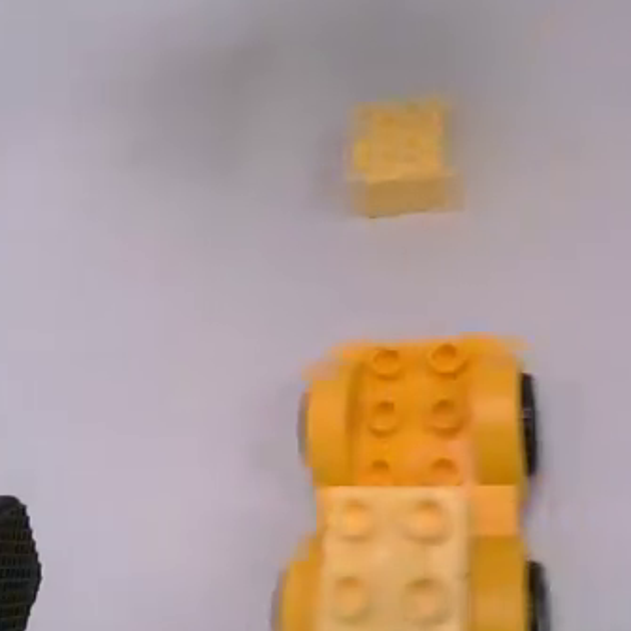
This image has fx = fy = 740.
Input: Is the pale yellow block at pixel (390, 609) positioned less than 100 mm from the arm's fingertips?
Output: Yes
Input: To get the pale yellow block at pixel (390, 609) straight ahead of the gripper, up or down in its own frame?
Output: down
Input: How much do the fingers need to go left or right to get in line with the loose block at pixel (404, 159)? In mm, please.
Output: right by 6
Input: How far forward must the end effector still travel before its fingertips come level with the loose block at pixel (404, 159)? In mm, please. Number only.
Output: 168
